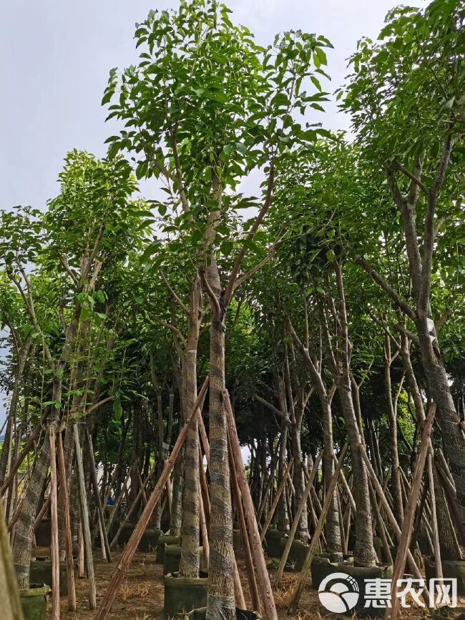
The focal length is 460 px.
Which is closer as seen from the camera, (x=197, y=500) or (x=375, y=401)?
(x=197, y=500)

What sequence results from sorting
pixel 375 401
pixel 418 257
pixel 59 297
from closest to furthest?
pixel 418 257
pixel 59 297
pixel 375 401

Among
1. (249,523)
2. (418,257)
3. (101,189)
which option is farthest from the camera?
(101,189)

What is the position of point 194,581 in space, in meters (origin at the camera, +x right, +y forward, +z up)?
(-0.37, 4.43, -2.61)

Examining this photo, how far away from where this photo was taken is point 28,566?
15.4 feet

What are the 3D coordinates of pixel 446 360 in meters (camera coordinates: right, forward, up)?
(4.37, 9.41, -1.02)

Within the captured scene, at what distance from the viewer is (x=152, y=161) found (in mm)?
4211

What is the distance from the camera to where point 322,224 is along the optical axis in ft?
17.7

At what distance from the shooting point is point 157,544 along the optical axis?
8.80m

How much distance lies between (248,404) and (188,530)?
277 inches

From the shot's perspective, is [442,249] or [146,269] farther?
[442,249]

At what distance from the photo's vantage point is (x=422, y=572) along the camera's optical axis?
7.90m

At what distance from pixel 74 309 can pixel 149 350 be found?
2379mm

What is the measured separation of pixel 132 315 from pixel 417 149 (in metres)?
5.12

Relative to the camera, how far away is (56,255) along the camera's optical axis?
5.82 m

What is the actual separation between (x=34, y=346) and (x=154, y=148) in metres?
5.28

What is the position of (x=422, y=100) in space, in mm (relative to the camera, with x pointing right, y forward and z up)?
(1495, 3629, 1650)

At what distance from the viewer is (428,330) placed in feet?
13.3

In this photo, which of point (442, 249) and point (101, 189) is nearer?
point (442, 249)

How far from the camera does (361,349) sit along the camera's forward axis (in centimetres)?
900

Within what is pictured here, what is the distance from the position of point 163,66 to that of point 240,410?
9219 millimetres

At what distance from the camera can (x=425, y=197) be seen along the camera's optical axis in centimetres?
504

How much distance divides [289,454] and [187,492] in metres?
9.22
